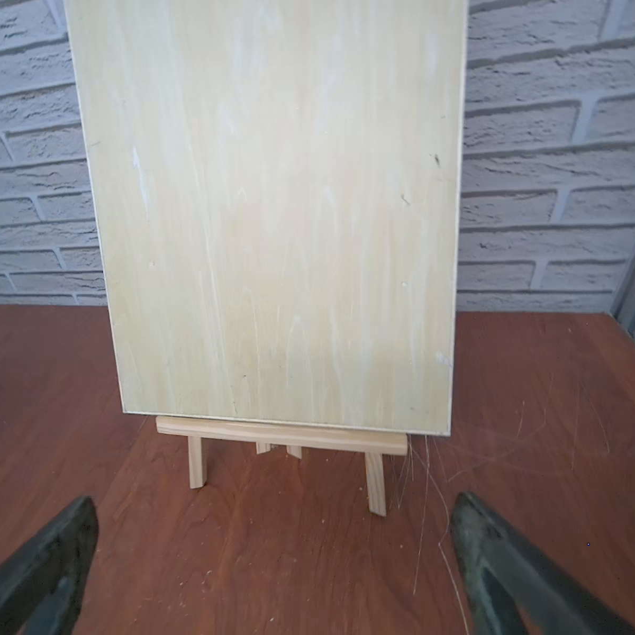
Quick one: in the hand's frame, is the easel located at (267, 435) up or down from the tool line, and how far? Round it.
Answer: It's 5 inches down in the gripper's frame.
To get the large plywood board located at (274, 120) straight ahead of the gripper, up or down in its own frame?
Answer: It's up.
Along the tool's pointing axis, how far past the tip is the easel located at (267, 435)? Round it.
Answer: Approx. 7 inches.
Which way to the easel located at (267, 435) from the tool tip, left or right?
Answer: Confirmed: left.
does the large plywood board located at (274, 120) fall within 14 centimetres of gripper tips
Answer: no
